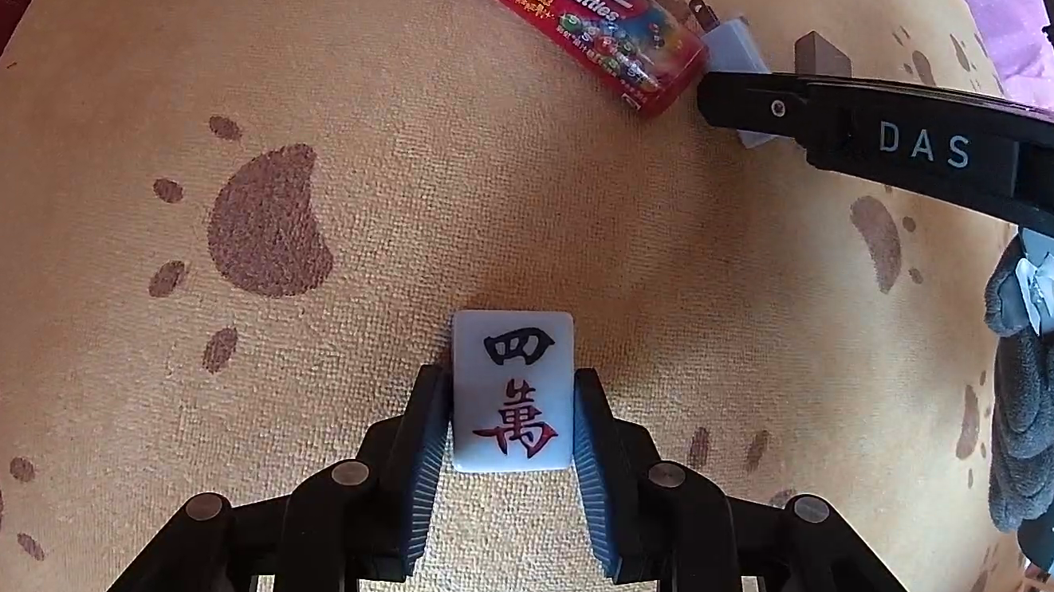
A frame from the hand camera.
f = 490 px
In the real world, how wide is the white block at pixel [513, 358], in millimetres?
Approx. 28 millimetres
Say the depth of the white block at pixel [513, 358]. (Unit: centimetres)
Approx. 11.4 centimetres
